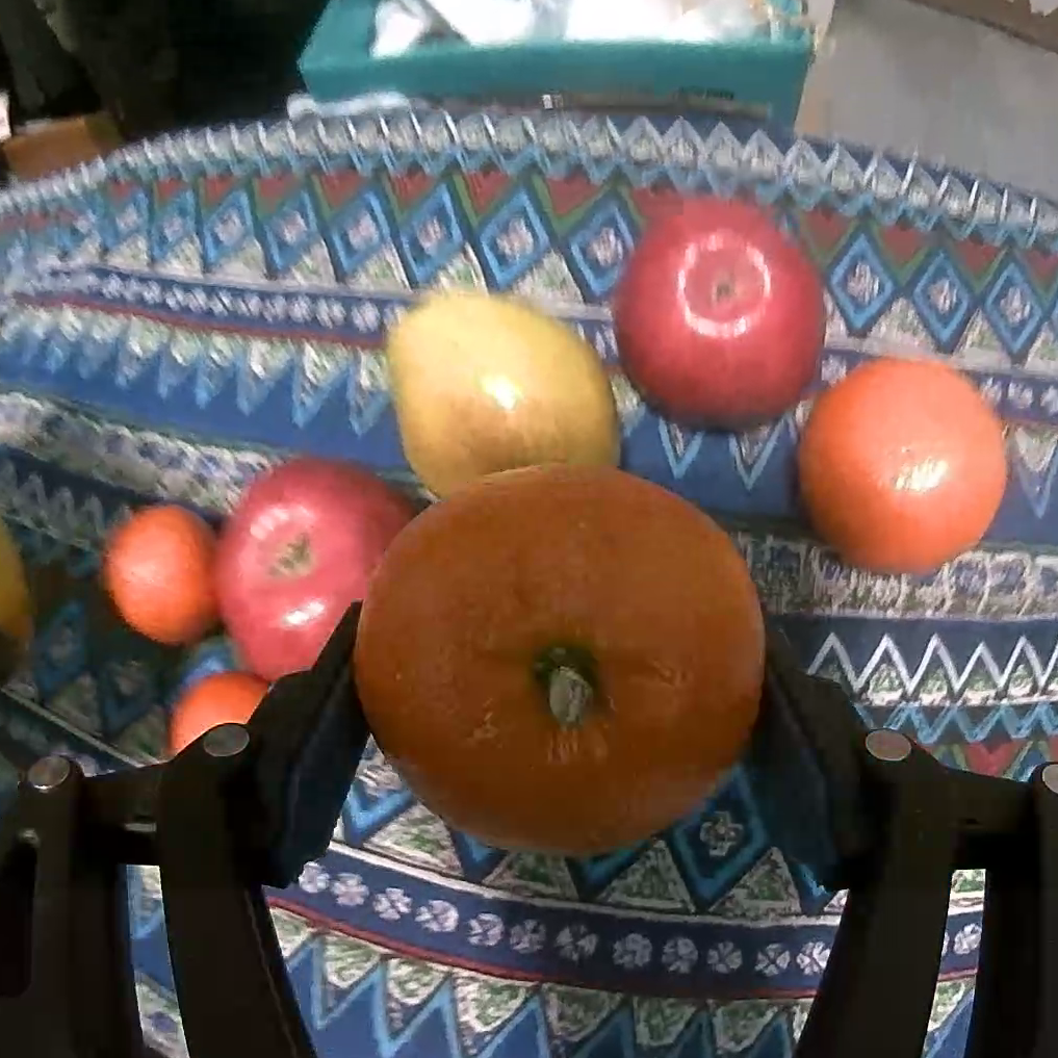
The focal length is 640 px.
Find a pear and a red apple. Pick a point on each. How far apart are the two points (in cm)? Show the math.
Pear: pixel (499, 386), depth ~ 16.4 cm
Red apple: pixel (719, 306), depth ~ 17.7 cm
Difference in the image plane ~ 6.6 cm
Depth difference = 17.7 - 16.4 = 1.3 cm
Straight-line distance = sqrt(difference in the image plane**2 + depth difference**2) = sqrt(6.6**2 + 1.3**2) = 6.7 cm
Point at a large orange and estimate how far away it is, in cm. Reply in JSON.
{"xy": [558, 657], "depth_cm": 8.1}
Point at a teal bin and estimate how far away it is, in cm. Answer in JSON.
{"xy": [759, 71], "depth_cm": 34.7}
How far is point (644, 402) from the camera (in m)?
0.227
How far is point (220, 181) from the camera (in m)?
0.272
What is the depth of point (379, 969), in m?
0.136
